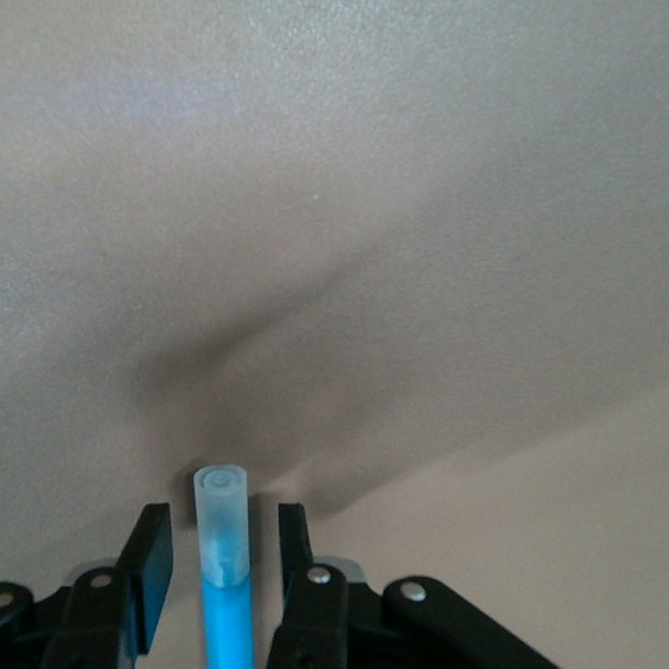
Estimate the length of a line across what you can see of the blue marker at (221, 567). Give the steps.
True span ≈ 1.4 cm
Opposite edges: (199, 568), (249, 566)
Apparent span = sqrt((249 - 199)^2 + (568 - 566)^2) = 50 px
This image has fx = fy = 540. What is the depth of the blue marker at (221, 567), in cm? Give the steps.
Depth = focal length * true span / apparent span = 540 * 1.4 / 50 = 15.1 cm
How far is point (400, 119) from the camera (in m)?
0.132
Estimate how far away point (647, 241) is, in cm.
14.8
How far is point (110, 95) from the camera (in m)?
0.125
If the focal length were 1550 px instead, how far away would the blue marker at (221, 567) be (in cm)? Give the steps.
Depth = focal length * true span / apparent span = 1550 * 1.4 / 50 = 43.4 cm
